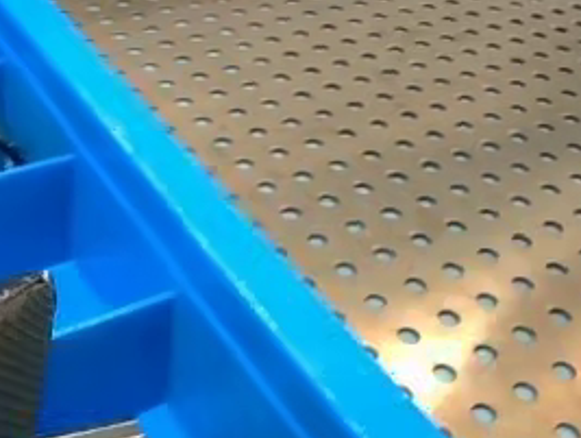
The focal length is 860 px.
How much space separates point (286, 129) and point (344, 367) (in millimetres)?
177

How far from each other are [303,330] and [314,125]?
0.574 feet

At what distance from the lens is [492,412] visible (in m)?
0.227

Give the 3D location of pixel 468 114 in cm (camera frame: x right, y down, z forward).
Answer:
(7.1, -4.2, 34.6)

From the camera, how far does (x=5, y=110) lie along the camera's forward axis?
25.8cm

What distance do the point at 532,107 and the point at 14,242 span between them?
0.226 metres

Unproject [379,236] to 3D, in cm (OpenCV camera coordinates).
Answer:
(2.8, 0.5, 27.6)

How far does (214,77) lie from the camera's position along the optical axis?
341 millimetres

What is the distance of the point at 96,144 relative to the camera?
0.205 meters

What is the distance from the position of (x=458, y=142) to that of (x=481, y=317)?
0.308 feet

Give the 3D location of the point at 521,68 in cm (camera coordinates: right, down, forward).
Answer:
(10.3, -6.7, 38.3)

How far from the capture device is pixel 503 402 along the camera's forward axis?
0.230 metres

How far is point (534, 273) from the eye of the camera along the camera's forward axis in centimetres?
27.5

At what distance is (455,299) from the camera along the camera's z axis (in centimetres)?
25.9

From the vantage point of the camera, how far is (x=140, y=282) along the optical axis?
0.200m

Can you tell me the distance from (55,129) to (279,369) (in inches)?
4.11

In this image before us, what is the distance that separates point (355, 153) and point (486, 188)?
0.157 feet

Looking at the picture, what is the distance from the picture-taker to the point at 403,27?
1.307 ft
